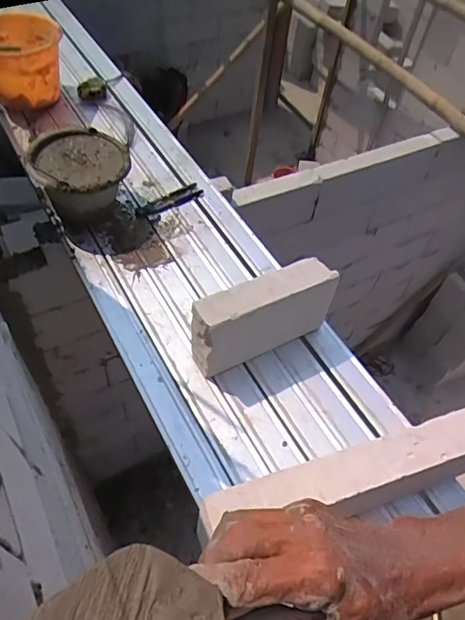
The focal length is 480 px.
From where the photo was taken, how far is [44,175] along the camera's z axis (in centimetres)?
115.7

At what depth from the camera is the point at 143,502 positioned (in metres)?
2.593

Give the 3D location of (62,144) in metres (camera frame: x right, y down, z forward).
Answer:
(-0.442, -0.432, 1.269)

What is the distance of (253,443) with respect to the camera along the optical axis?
3.181 ft

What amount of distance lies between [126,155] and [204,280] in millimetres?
397

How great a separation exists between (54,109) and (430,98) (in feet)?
5.374

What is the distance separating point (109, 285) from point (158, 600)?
3.222 feet

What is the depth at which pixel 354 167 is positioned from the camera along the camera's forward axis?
5.535 feet

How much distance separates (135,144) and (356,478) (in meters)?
1.258

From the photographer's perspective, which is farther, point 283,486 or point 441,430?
point 441,430

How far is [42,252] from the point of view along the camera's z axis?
51.73 inches

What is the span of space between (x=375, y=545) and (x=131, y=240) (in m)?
1.054

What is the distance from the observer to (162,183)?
1461 millimetres

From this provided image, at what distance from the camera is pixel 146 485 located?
259.4 cm

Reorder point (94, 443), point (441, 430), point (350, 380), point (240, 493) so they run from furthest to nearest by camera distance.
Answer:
point (94, 443) > point (350, 380) > point (441, 430) > point (240, 493)

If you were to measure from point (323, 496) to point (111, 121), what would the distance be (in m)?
1.390

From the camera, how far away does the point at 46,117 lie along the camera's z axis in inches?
62.47

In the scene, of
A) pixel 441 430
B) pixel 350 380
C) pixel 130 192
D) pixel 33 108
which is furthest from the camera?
pixel 33 108

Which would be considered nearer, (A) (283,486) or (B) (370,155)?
(A) (283,486)

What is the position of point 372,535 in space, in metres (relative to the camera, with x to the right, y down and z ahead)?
(0.093, 0.151, 0.320)

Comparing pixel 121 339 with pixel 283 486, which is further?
pixel 121 339

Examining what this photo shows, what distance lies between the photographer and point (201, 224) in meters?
1.329

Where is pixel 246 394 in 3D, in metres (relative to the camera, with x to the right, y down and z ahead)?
(0.029, 0.179, 1.022)
